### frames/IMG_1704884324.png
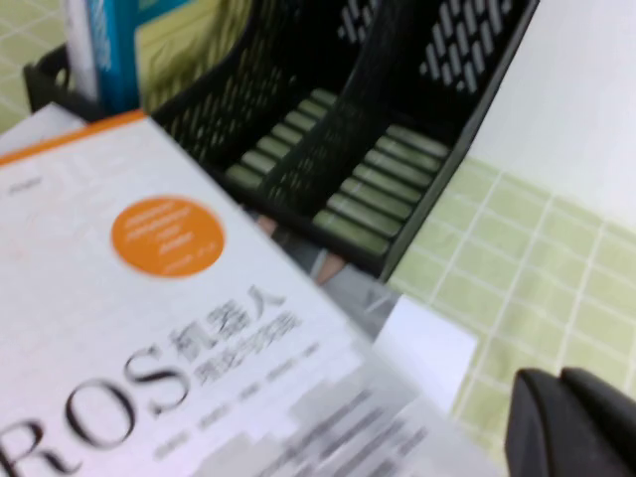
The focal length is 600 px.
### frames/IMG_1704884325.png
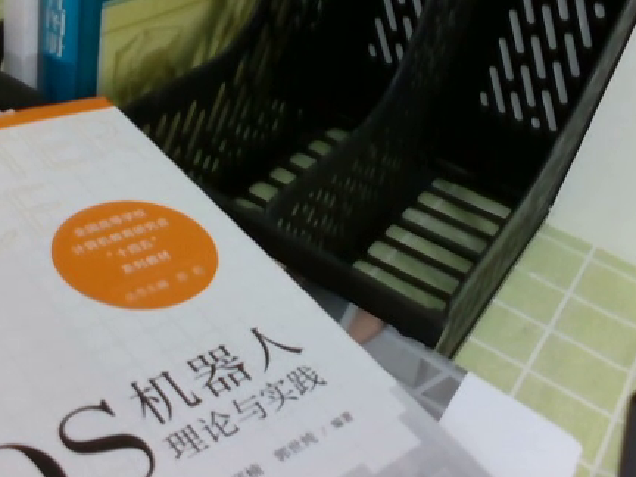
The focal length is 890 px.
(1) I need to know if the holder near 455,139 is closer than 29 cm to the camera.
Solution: no
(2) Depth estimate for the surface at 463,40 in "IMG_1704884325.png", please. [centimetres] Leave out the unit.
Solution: 43.3
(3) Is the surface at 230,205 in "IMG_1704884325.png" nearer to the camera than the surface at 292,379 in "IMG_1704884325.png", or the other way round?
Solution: surface at 292,379 in "IMG_1704884325.png"
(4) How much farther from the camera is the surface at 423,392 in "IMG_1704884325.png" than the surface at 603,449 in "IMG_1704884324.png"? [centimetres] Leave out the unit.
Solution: 20.8
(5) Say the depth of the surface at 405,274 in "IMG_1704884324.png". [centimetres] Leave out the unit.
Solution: 43.7
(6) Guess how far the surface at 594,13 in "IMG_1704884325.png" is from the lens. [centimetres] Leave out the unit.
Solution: 43.9
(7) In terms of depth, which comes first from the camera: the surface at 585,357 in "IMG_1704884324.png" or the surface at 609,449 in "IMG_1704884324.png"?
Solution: surface at 609,449 in "IMG_1704884324.png"
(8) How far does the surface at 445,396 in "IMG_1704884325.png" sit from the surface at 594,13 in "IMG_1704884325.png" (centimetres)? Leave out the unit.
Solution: 24.0
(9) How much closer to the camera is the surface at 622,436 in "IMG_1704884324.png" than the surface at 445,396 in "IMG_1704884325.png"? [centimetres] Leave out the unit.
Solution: 20.4
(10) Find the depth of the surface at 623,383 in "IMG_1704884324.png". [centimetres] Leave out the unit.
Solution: 40.9
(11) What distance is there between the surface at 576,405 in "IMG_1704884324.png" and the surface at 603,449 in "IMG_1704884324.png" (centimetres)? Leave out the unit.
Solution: 1.3
